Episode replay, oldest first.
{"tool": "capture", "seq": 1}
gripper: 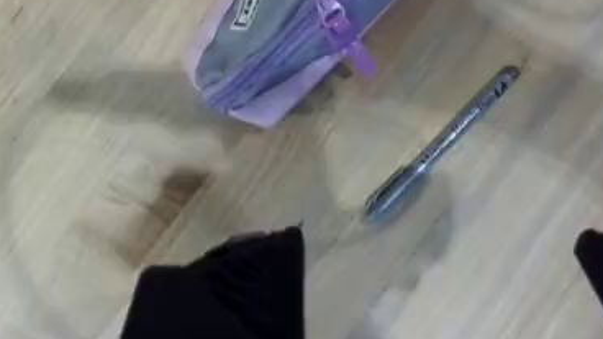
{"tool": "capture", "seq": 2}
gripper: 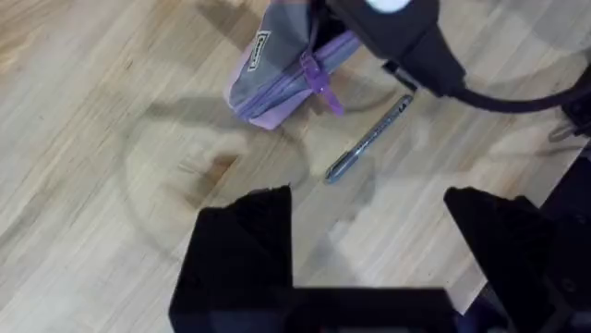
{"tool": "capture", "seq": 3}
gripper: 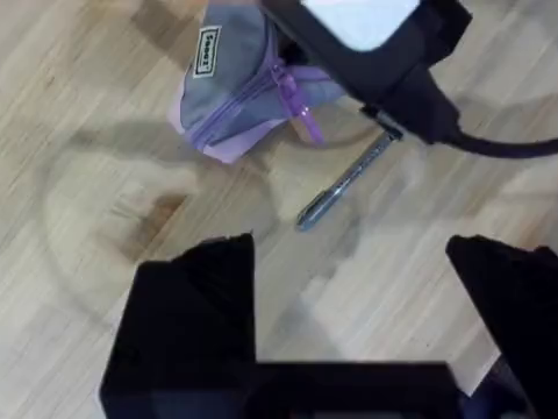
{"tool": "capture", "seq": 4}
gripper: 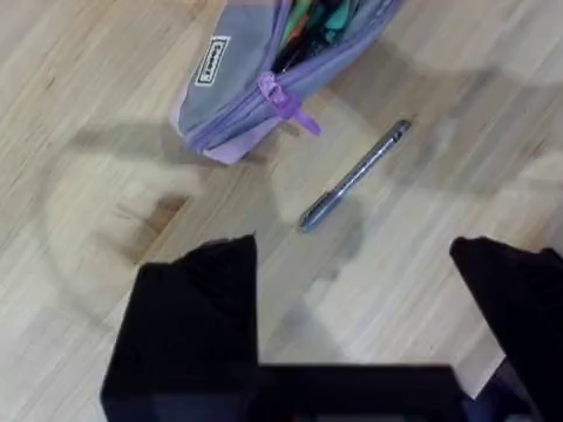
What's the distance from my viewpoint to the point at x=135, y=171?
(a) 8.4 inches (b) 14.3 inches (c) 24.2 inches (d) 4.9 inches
(b)
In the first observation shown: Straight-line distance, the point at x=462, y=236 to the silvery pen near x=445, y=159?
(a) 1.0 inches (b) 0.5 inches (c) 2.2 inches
(c)
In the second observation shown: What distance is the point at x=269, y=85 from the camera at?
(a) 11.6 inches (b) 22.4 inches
(a)
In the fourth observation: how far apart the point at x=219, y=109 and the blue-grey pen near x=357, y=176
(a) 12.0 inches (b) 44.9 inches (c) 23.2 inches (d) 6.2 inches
(d)
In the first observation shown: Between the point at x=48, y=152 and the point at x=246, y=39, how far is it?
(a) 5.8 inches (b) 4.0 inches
(a)
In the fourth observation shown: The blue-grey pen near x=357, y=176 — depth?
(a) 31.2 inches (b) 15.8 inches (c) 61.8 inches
(b)
